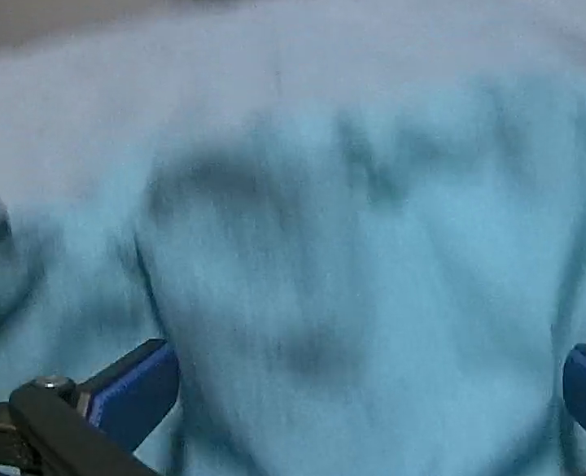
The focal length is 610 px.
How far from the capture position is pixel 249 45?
2.112 feet

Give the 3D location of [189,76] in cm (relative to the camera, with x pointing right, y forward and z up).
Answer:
(-10.4, 57.8, 15.8)

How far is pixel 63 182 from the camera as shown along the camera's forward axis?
40.1 centimetres

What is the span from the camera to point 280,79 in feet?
1.659

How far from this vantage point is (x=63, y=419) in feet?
0.279

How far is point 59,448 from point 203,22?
80.8 centimetres

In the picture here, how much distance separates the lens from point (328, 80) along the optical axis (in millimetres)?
476

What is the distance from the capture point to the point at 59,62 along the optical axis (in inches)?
30.88

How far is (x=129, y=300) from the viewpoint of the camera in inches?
7.00

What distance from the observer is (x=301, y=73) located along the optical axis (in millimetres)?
508

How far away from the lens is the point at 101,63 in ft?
2.343

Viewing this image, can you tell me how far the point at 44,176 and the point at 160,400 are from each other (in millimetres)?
333

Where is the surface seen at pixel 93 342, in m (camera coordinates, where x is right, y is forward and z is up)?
(-0.061, 0.176, -0.032)

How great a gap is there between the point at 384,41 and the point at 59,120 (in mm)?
320

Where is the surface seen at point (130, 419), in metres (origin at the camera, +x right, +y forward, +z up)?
(-0.033, 0.115, -0.037)

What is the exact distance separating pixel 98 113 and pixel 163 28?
355mm
